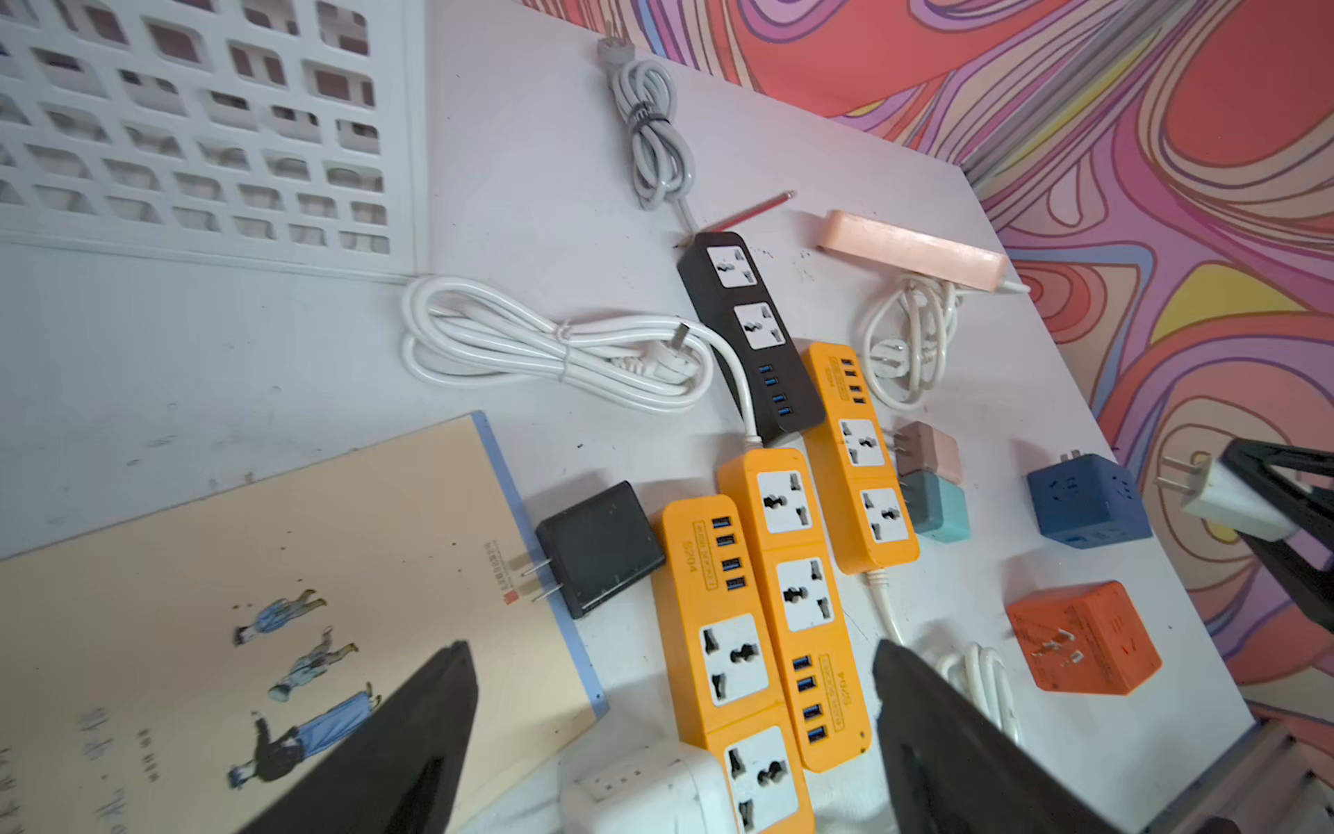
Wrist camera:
How far from the camera would you say the blue cube adapter is, in inches? Reply in plain English.
Seen from the camera, the blue cube adapter lies at a depth of 16.0 in.
Verify: width of the black charger > 4 in?
Nope
What's the depth of the tan book in this frame, in inches? Reply in plain English.
The range from the camera to the tan book is 7.8 in.
Could you work out the distance between the tan book near (289,578) and the black charger near (599,549), in inches? Reply in plain English.
A straight line from the tan book to the black charger would be 5.2 in long.
At what distance from the camera does the black charger appear, in inches? Reply in plain English.
Measured from the camera, the black charger is 9.3 in away.
